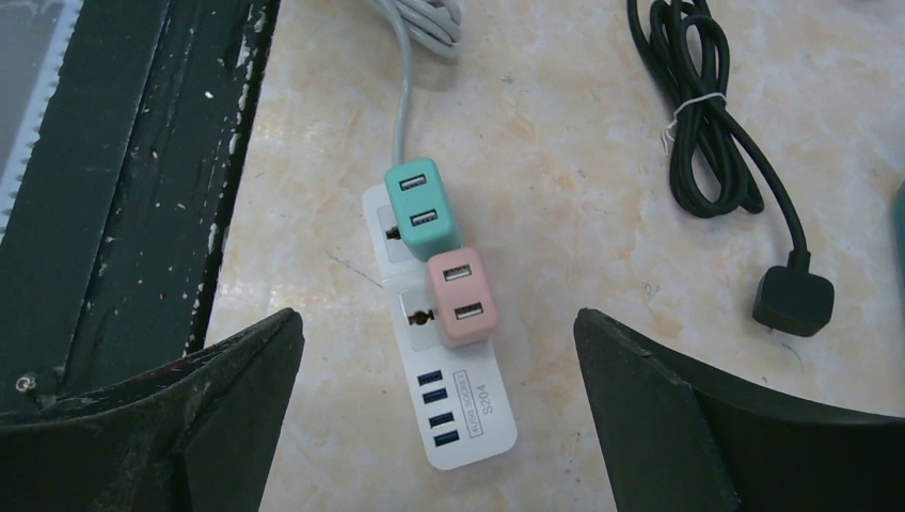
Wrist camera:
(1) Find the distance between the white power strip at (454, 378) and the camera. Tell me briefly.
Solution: Roughly 0.240 m.
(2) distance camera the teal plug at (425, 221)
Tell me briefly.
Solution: 0.215 m from the camera.
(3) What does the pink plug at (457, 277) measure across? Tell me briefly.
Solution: It measures about 0.025 m.
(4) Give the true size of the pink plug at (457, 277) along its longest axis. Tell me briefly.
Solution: It measures roughly 0.042 m.
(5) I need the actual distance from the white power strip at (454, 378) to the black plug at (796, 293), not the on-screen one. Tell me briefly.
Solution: Around 0.203 m.
